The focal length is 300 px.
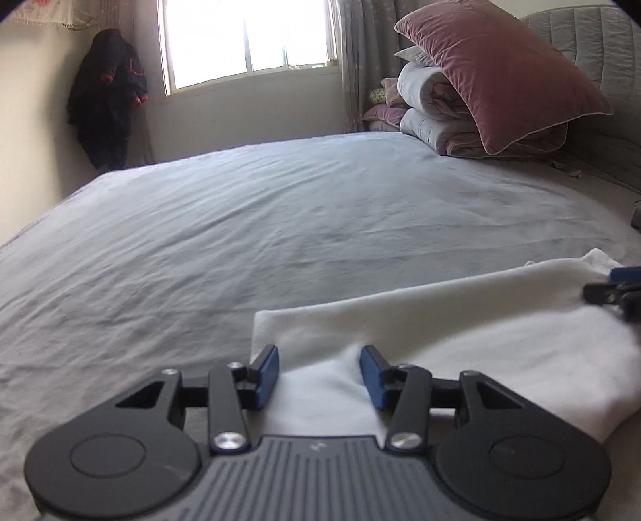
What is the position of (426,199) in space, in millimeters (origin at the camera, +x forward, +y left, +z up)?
(418, -156, 91)

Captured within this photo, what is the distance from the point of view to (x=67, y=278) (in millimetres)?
302

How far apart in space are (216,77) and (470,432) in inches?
105.97

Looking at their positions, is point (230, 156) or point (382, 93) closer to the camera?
point (230, 156)

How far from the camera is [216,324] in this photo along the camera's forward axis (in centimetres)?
21.2

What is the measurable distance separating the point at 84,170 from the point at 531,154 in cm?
262.4

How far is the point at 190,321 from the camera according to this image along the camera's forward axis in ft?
0.711

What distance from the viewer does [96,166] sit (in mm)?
1658

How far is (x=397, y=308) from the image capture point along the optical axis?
168 millimetres

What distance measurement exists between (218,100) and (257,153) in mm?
1504

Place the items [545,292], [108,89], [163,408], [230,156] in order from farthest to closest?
[108,89] → [230,156] → [545,292] → [163,408]

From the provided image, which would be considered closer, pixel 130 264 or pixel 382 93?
pixel 130 264

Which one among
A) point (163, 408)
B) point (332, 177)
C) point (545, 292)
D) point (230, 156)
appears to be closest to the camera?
point (163, 408)

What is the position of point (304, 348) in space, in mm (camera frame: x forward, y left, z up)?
(156, 9, -47)

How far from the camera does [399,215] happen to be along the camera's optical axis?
14.77 inches

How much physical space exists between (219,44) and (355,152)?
2.066 metres

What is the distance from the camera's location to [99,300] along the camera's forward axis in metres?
0.252

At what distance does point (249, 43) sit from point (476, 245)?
8.336 ft

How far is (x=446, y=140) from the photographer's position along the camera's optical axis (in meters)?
0.751

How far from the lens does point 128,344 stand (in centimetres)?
19.4

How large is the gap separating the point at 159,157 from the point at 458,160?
236.1 cm

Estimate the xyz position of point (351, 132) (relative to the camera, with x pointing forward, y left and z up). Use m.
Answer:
(2.051, -0.226, 0.941)
